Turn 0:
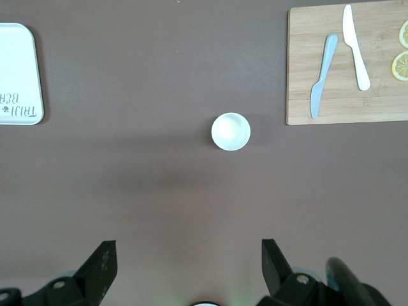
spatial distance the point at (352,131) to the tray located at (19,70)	30.5in
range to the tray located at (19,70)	22.1in
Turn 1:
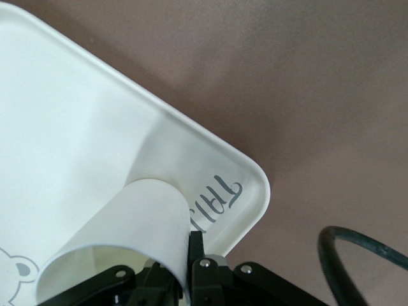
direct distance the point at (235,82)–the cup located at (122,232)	4.4in
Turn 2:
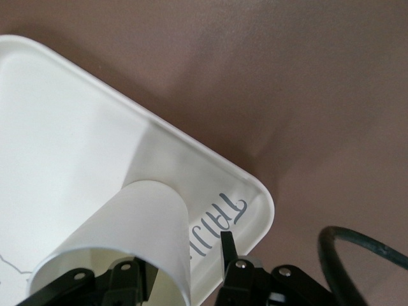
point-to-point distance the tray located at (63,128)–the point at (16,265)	5.7in
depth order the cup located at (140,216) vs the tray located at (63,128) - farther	The tray
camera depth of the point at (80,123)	6.7in
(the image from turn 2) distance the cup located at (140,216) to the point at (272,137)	4.0in
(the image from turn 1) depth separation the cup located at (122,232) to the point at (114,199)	1.5in
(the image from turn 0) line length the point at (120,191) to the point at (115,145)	4.6in
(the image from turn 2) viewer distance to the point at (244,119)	6.6in
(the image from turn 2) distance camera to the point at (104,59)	6.3in
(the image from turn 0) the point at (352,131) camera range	21.9in
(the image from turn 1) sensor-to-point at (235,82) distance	6.3in
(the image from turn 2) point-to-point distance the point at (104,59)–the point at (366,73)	6.6in
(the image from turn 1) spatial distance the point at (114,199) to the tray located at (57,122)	2.8in
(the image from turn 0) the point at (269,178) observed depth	23.2in
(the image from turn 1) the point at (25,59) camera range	6.2in
